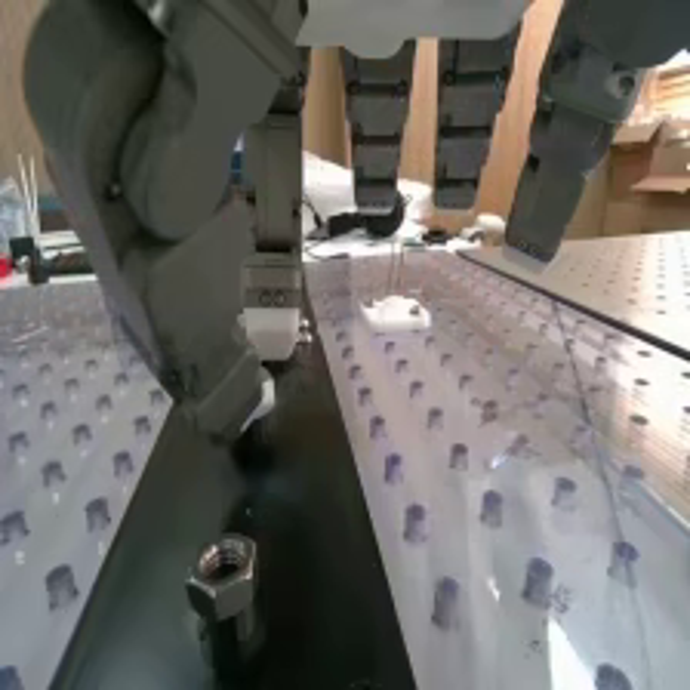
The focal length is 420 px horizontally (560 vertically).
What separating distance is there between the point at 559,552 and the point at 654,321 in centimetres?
21.1

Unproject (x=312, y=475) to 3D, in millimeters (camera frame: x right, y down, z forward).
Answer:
(-11, 31, 131)

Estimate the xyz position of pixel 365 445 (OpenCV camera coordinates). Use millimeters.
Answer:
(6, 29, 161)

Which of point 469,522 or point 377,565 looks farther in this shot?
point 469,522

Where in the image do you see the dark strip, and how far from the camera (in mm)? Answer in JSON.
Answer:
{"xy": [321, 525], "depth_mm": 113}

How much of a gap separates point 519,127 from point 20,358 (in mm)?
3056

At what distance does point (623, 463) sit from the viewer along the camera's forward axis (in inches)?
5.64

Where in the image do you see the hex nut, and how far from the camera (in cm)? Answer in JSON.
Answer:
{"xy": [229, 583], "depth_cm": 8.0}

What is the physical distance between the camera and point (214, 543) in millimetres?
88

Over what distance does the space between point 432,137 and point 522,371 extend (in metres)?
2.641

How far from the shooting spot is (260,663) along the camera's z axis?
82mm

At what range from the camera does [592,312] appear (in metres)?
0.286

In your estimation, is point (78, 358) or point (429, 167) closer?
point (78, 358)

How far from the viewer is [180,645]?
3.38 inches

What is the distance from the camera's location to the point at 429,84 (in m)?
2.559

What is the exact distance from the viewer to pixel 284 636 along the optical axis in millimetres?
87

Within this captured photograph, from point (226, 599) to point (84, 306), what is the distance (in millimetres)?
351

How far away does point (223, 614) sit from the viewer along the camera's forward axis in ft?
0.260

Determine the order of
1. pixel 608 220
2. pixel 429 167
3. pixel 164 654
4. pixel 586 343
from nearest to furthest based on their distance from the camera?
pixel 164 654 < pixel 586 343 < pixel 429 167 < pixel 608 220
